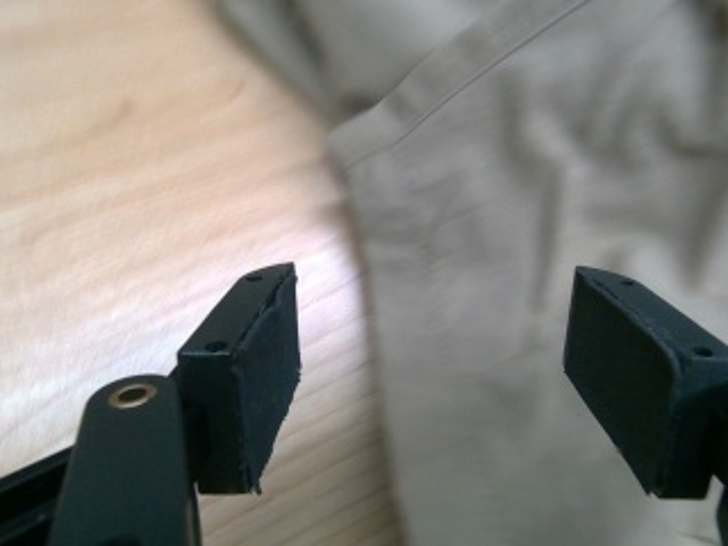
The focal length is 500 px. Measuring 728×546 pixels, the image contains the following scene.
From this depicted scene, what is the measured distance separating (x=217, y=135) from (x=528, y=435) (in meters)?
0.148

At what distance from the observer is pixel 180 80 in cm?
19.5

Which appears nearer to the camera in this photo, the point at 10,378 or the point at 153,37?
the point at 10,378

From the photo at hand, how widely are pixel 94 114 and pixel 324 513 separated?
158 millimetres

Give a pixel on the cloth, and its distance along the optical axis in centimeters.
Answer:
(538,171), 17.9 centimeters

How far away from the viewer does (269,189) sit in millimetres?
177

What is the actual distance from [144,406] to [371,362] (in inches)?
3.65

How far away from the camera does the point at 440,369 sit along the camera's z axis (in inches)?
5.97

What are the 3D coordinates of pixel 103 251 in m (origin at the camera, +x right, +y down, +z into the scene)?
(-0.082, -0.007, 0.159)

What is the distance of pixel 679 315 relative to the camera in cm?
7.7

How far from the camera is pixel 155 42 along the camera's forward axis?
0.203 m

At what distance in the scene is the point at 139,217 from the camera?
166 millimetres

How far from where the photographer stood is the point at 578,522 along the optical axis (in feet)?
0.430

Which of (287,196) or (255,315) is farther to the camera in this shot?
(287,196)

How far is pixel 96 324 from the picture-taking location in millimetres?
148

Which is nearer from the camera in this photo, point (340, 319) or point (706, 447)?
point (706, 447)

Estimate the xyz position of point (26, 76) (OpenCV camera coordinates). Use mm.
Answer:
(-125, -73, 187)

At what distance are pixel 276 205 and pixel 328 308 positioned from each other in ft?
0.140
